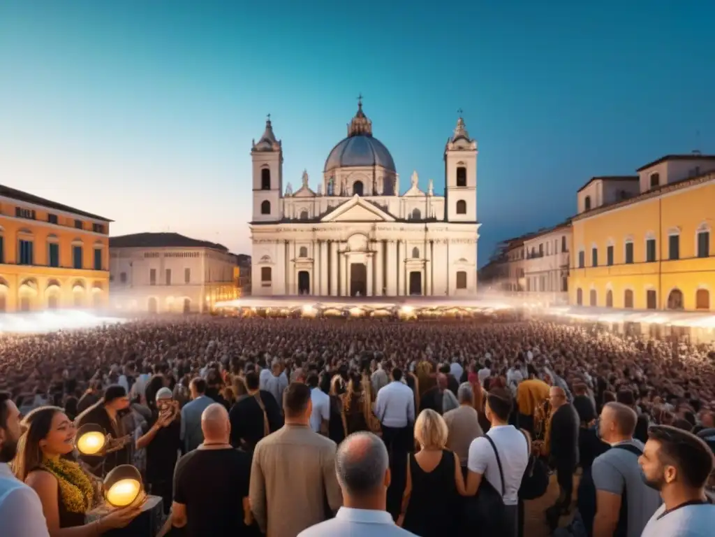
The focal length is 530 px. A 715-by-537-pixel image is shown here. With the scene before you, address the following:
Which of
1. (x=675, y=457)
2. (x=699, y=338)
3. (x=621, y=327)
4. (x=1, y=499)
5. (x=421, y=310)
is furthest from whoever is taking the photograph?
(x=421, y=310)

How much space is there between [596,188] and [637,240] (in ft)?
23.2

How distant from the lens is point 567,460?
598 centimetres

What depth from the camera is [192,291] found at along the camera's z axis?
52844mm

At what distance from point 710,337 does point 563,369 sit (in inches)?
563

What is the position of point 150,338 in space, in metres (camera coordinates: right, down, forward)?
(-7.19, 2.41, 18.33)

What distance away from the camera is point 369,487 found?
2.18 metres

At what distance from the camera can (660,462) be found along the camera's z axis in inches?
98.7

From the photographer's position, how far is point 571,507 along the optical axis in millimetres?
6457

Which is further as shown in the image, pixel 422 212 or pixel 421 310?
pixel 422 212

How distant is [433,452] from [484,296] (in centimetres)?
4543

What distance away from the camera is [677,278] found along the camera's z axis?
1005 inches

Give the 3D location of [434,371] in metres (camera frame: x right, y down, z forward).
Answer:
(1.50, 2.00, 10.25)

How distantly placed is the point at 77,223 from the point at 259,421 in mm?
37873

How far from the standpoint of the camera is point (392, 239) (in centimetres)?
5103

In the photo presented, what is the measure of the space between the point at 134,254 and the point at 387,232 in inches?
1000

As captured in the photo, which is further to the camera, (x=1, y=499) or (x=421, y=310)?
(x=421, y=310)

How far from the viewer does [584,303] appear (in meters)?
35.5

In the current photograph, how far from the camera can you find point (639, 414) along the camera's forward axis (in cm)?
655

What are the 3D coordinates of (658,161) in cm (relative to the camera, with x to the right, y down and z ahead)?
(1671, -592, 2933)

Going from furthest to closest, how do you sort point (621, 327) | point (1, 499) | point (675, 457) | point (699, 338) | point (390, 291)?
point (390, 291)
point (621, 327)
point (699, 338)
point (675, 457)
point (1, 499)

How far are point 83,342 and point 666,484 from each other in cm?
1695
